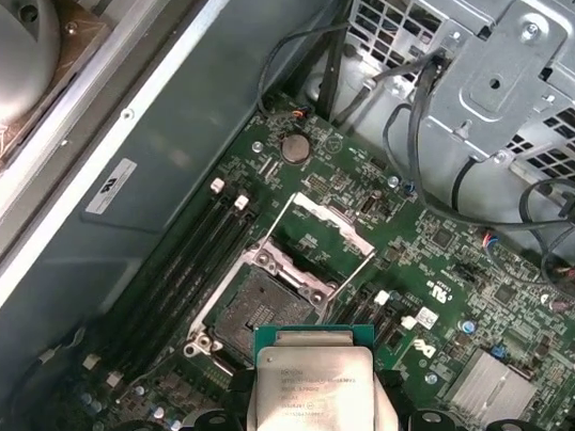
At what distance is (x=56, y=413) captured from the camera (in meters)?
0.295

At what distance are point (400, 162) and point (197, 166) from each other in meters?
0.146

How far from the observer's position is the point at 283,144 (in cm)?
30.5

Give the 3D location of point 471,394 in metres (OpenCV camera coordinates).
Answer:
(0.125, 0.121, 0.281)

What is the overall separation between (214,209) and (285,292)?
0.078m

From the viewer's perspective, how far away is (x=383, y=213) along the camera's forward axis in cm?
30.3

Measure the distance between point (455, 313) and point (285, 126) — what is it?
0.591ft

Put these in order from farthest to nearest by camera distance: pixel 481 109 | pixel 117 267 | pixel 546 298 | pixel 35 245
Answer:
pixel 546 298, pixel 117 267, pixel 481 109, pixel 35 245

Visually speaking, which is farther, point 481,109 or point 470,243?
point 470,243

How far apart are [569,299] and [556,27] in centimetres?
17.9

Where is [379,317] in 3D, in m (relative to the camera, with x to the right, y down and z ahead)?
(0.064, 0.070, 0.291)

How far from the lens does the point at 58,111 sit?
338 mm

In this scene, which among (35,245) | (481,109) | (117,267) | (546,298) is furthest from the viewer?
(546,298)

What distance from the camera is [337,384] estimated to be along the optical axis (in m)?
0.149

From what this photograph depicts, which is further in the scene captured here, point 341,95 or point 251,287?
point 341,95

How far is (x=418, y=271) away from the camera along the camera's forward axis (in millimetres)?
299

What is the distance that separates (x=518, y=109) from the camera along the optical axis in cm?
22.4

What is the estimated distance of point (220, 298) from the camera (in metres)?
0.299

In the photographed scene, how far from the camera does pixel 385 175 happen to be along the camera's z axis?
30.6 centimetres

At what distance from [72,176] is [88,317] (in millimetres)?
167

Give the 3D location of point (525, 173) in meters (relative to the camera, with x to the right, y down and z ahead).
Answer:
(0.180, -0.032, 0.318)

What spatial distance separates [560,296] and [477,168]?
10.7 cm

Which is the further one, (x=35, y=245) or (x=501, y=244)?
(x=501, y=244)
